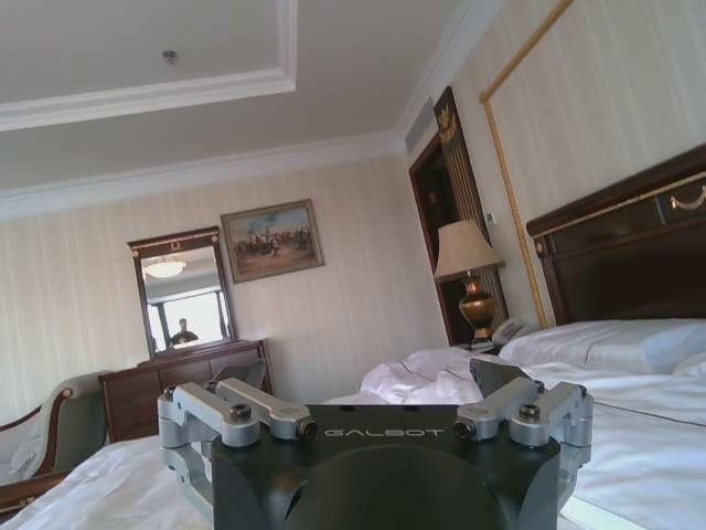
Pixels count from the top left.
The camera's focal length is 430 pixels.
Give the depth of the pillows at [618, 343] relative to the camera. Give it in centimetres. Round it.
130 cm.
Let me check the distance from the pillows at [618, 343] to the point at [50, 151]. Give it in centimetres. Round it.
350 cm.
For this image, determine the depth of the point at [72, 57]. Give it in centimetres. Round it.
232 cm.
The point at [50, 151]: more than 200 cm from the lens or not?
Yep.
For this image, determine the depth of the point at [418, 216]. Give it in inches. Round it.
154 in.
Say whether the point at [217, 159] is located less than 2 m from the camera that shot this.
Nope.
